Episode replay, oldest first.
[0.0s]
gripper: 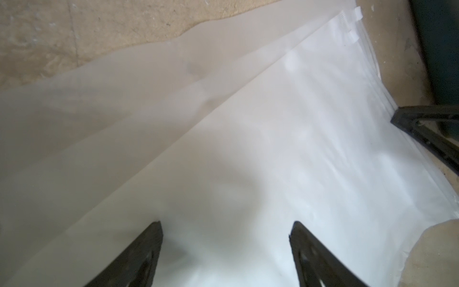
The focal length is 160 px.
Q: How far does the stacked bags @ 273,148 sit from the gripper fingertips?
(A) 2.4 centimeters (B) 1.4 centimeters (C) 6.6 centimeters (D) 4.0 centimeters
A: C
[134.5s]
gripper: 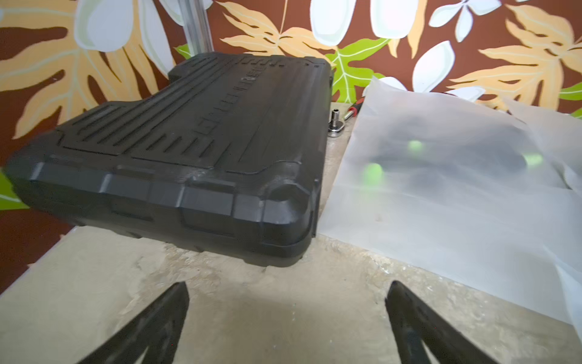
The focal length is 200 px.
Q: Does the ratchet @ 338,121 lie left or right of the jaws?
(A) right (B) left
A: A
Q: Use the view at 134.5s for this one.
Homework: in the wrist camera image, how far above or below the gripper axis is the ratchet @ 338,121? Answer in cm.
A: up: 1.4 centimeters
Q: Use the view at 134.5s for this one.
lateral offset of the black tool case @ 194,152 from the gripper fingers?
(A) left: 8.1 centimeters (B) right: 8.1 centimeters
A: A
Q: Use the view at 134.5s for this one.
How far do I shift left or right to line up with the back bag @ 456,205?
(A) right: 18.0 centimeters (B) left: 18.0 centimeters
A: A
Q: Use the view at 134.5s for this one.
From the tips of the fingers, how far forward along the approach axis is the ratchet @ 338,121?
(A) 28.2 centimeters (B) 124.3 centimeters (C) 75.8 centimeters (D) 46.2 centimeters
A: A
